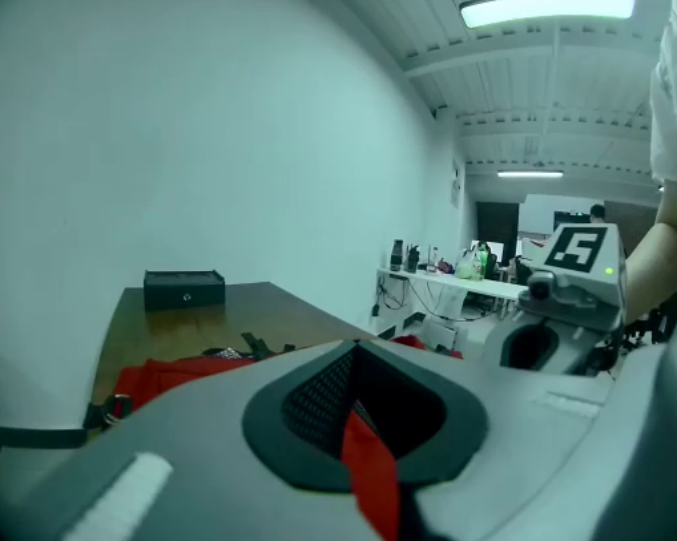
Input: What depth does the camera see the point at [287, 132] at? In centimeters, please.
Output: Around 80.5 centimeters.
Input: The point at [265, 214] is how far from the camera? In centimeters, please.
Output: Around 84.1 centimeters.
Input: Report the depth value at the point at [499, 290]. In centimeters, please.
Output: Around 113.6 centimeters.
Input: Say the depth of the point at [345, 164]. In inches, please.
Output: Around 43.7 inches.
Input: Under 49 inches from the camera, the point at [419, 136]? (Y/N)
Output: N.
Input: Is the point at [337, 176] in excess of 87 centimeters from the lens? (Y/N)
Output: Y.
